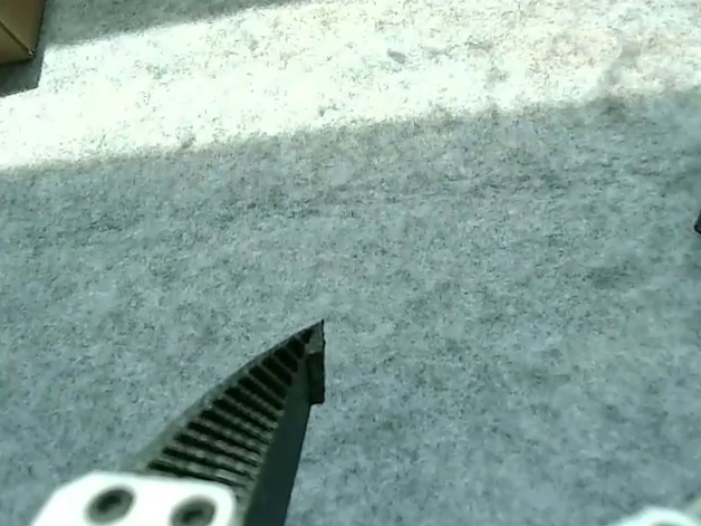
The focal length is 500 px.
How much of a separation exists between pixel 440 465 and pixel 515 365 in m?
0.04

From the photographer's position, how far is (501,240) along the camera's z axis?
18.0 centimetres

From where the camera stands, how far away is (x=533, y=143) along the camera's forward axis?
192 mm

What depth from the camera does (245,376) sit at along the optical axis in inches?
4.16

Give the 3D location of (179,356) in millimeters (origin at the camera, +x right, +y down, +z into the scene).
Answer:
(-62, 34, 182)

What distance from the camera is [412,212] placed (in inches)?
7.46

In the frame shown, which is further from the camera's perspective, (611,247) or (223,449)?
(611,247)

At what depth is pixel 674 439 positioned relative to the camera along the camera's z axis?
0.488 ft

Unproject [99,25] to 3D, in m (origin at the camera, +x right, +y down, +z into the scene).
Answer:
(-0.127, -0.121, 0.257)

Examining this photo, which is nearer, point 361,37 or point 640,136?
point 640,136

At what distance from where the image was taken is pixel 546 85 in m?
0.20

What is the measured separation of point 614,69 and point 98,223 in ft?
0.71

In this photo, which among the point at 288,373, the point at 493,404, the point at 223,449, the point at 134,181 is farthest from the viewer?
the point at 134,181

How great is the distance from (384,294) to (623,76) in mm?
127

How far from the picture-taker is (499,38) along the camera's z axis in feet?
0.70

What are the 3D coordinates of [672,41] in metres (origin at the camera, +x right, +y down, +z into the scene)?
(0.128, -0.088, 0.200)

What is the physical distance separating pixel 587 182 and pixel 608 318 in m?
0.05

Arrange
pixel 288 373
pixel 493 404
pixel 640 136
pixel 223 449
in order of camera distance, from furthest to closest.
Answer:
pixel 640 136 > pixel 493 404 > pixel 288 373 > pixel 223 449

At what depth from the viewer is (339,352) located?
17.4cm

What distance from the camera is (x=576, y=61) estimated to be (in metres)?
0.20

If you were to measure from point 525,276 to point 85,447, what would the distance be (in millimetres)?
163

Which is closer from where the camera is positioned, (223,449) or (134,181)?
(223,449)

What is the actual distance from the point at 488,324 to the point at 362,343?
4.3 cm
